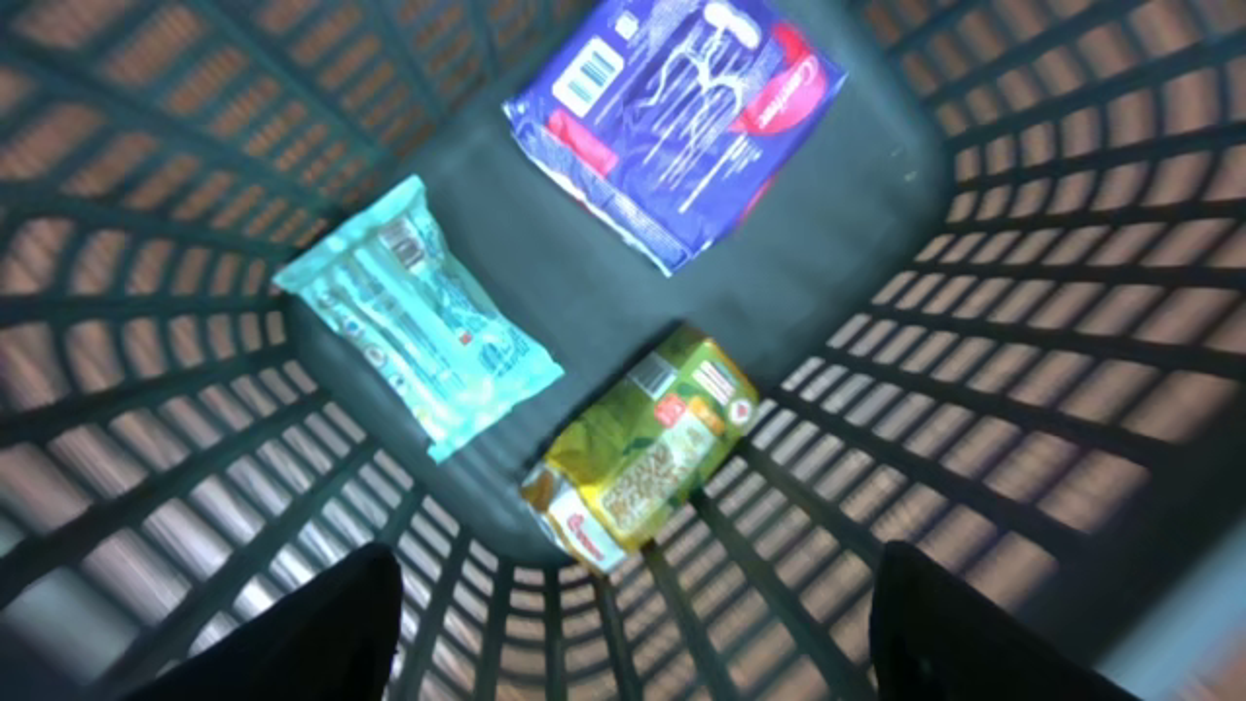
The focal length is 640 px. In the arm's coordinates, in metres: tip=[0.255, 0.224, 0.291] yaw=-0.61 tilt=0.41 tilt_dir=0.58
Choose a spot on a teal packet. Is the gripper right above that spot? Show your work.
Teal packet: pixel (396, 295)
Spot straight below the gripper: (549, 376)
Error right in the image ≈ -0.078 m
Error up in the image ≈ 0.044 m
Image right, in the arm's axes = (cos(yaw), sin(yaw)) = (cos(-0.61), sin(-0.61)) = (0.820, -0.573)
Image up, in the arm's axes = (-sin(yaw), cos(yaw)) = (0.573, 0.820)
Move = error right × image right + error up × image up = -0.078 × (0.820, -0.573) + 0.044 × (0.573, 0.820) = (-0.039, 0.081) m
New position = tip + move = (0.255, 0.224) + (-0.039, 0.081) = (0.216, 0.305) m
Distance to move = √((-0.039)² + 0.081²) = 0.090 m
Lined up (within 0.02 m)? 0.090 ≥ 0.02, so no
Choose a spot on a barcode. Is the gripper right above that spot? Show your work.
Barcode: pixel (590, 74)
Spot straight below the gripper: (549, 376)
Error right in the image ≈ 0.018 m
Error up in the image ≈ 0.148 m
Image right, in the arm's axes = (cos(yaw), sin(yaw)) = (cos(-0.61), sin(-0.61)) = (0.820, -0.573)
Image up, in the arm's axes = (-sin(yaw), cos(yaw)) = (0.573, 0.820)
Move = error right × image right + error up × image up = 0.018 × (0.820, -0.573) + 0.148 × (0.573, 0.820) = (0.100, 0.111) m
New position = tip + move = (0.255, 0.224) + (0.100, 0.111) = (0.355, 0.335) m
Distance to move = √(0.100² + 0.111²) = 0.149 m
Lined up (within 0.02 m)? 0.149 ≥ 0.02, so no
